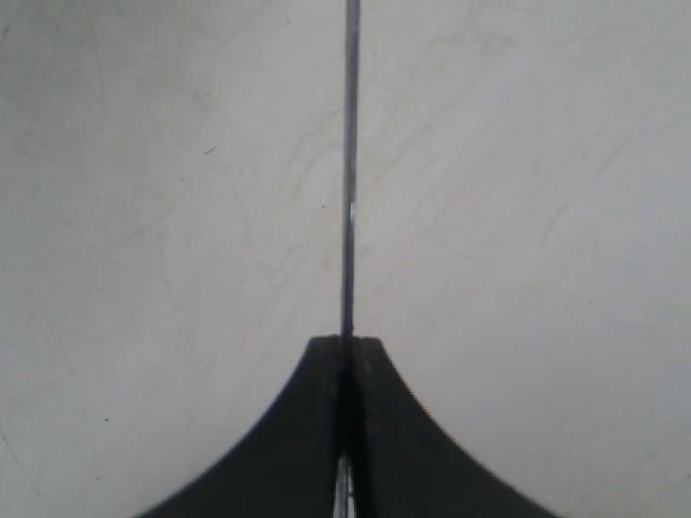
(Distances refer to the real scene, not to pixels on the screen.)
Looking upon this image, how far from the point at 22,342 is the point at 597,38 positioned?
0.262 metres

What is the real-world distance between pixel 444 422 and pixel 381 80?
0.429 feet

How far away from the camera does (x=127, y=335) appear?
231 millimetres

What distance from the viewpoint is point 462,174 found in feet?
0.558

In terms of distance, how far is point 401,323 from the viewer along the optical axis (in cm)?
19.6

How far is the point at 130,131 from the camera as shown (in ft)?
0.633

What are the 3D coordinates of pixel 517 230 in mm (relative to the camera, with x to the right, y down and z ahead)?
(56, -1, 172)

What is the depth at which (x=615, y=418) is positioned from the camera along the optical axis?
0.189 meters

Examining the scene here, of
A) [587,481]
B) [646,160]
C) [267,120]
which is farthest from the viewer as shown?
[587,481]

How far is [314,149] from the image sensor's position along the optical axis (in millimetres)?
179

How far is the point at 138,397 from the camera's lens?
244 mm

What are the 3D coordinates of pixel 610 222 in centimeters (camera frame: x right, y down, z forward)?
(8.2, -0.4, 16.4)

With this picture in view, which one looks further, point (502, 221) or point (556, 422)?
point (556, 422)

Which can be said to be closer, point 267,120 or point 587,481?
point 267,120

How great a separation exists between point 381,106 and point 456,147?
27 mm

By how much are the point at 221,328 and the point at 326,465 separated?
0.156 meters

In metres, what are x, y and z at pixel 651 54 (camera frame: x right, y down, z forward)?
(0.084, -0.049, 0.146)

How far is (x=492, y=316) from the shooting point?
0.610 ft

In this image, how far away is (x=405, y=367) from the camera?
203 millimetres

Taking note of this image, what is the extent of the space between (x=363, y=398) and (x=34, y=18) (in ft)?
0.586

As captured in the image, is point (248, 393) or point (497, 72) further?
point (248, 393)

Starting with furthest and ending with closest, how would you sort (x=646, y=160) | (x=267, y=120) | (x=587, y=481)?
(x=587, y=481), (x=267, y=120), (x=646, y=160)

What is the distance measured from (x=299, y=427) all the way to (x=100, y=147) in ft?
0.517
